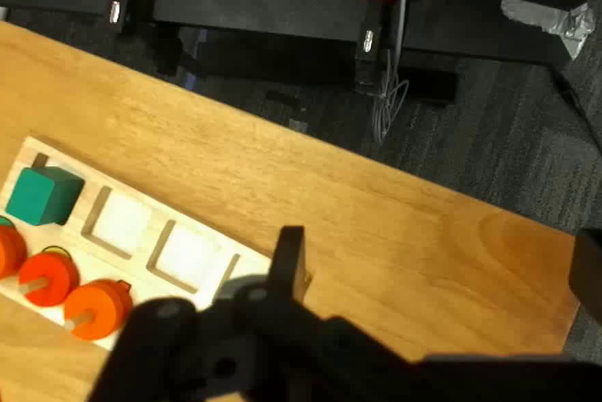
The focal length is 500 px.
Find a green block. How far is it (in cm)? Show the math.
Position in the image: (47, 188)
Opposite edges: (31, 223), (57, 167)
Apparent size = sqrt((57 - 31)^2 + (223 - 167)^2) = 62 px
Actual size ≈ 4.0 cm
Depth = focal length * actual size / apparent size = 500 * 4.0 / 62 = 32.3 cm
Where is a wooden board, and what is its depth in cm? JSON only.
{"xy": [218, 262], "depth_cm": 33.8}
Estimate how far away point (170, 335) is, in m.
0.099
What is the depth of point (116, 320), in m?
0.324
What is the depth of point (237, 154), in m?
0.347
